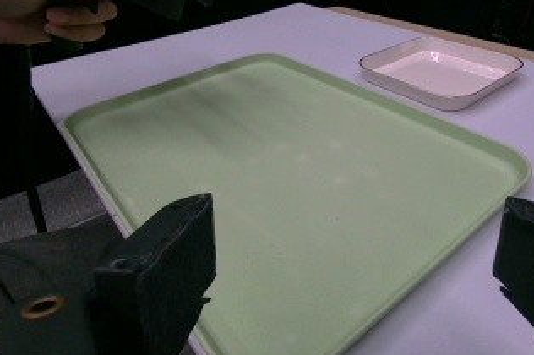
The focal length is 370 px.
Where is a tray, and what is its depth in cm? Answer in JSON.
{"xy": [441, 71], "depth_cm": 45.1}
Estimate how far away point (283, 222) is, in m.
0.257
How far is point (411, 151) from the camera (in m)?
0.316
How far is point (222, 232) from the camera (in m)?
0.252
